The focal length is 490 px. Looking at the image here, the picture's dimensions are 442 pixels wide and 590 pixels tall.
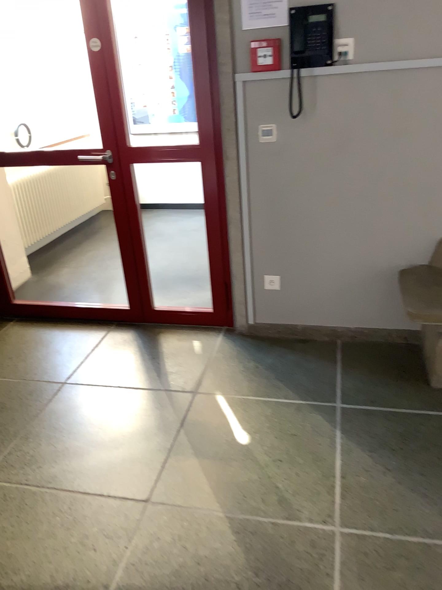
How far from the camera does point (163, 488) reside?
190 centimetres

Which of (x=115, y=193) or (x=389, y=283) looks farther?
(x=115, y=193)

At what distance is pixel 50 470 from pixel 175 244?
2.81 meters

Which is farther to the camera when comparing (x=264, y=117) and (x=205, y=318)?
(x=205, y=318)

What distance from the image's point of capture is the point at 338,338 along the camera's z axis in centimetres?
280

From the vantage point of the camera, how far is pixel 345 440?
2.07 meters

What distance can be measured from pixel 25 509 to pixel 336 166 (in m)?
2.04

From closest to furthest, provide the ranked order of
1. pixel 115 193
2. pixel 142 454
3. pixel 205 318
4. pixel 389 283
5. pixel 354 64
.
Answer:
1. pixel 142 454
2. pixel 354 64
3. pixel 389 283
4. pixel 115 193
5. pixel 205 318

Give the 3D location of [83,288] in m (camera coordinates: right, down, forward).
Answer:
(-1.04, -0.04, 3.68)

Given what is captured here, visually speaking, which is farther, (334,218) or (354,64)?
(334,218)

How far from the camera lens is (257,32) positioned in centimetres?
226

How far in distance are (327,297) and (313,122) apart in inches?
37.0

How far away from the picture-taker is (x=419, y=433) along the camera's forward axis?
6.84 feet

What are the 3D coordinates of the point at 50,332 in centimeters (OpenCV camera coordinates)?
(-111, 25, 319)

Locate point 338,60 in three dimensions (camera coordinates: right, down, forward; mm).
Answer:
(529, -1058, 2227)

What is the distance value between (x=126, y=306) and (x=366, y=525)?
2036 millimetres

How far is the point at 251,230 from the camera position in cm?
269

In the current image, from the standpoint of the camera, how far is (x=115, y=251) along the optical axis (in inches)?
177

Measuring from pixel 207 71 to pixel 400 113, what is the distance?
0.95 m

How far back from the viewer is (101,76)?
8.39 feet

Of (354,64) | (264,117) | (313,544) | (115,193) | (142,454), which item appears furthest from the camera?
(115,193)

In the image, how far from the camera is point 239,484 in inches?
74.7

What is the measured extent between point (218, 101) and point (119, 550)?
2004 mm
